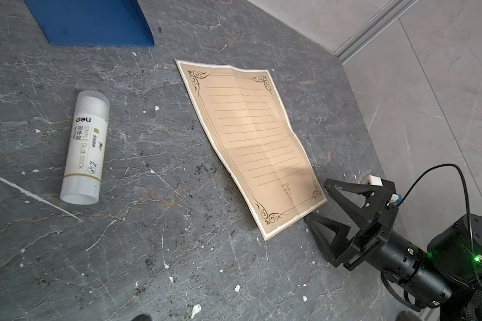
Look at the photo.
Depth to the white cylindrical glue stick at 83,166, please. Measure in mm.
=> 202
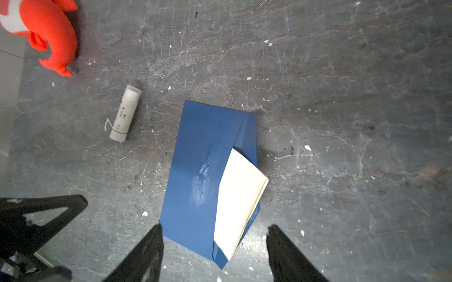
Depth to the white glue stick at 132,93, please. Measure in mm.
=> 279
